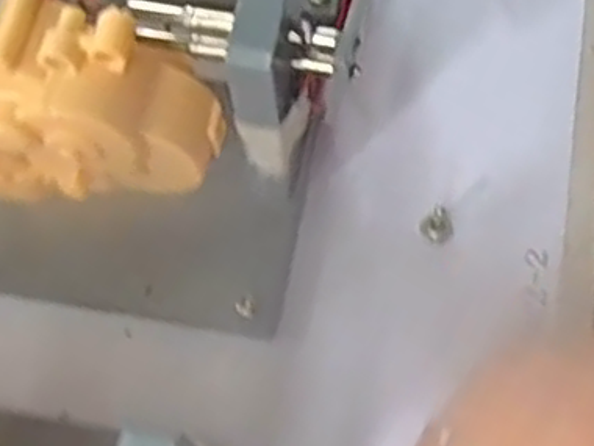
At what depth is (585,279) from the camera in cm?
25.9

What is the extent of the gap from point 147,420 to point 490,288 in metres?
0.095

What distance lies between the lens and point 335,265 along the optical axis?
0.861ft

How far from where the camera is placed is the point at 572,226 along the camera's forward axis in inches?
10.41

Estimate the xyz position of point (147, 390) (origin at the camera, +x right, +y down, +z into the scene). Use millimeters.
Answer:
(-38, 42, 254)

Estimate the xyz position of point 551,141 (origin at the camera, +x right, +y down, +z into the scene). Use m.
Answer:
(0.073, -0.023, 0.271)

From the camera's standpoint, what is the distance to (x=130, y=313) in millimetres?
262

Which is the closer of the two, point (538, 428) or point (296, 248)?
point (538, 428)

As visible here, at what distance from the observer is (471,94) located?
27.9cm

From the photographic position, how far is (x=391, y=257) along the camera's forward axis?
0.864ft

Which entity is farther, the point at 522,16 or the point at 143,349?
the point at 522,16

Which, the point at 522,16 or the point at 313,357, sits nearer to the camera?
the point at 313,357

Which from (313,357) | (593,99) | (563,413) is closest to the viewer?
(563,413)

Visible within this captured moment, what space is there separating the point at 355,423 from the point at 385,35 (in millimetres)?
117

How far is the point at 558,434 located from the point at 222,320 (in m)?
0.104

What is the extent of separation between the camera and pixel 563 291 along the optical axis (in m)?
0.257

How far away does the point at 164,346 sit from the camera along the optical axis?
259 mm

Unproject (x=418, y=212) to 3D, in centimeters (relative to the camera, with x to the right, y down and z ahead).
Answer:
(3.4, -0.3, 26.8)

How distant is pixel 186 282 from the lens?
0.261 meters

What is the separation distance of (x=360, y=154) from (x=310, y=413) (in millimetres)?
74

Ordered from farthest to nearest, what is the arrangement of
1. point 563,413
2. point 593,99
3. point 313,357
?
point 593,99, point 313,357, point 563,413

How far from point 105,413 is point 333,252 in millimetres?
71
